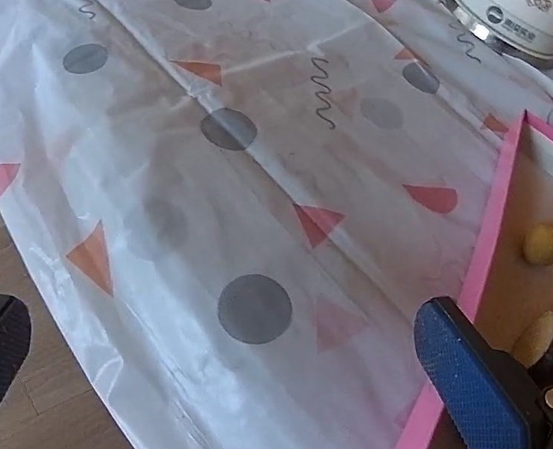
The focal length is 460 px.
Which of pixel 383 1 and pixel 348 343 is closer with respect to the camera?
pixel 348 343

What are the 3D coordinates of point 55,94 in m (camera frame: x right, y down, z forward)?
(-0.125, -0.072, 0.232)

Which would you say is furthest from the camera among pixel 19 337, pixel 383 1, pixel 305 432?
pixel 383 1

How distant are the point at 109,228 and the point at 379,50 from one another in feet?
0.80

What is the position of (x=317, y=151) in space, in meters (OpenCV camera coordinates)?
(0.023, -0.040, 0.252)

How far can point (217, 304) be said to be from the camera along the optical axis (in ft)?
0.62

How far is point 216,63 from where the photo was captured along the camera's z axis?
275mm

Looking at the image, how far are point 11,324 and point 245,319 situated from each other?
0.11m

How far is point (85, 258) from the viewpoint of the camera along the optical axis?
0.663 ft

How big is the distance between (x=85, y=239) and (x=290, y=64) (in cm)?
17.6

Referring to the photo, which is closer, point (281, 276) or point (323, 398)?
point (323, 398)

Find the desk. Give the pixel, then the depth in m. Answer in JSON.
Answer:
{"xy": [226, 61], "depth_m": 0.279}

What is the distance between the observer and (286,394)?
176 mm

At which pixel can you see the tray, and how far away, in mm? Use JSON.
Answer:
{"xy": [488, 240], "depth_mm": 217}

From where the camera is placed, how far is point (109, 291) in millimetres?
198

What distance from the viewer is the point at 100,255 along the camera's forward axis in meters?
0.20

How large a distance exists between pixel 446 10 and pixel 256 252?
375 millimetres

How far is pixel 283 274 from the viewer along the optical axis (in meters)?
0.20

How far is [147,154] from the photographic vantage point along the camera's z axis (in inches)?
8.67
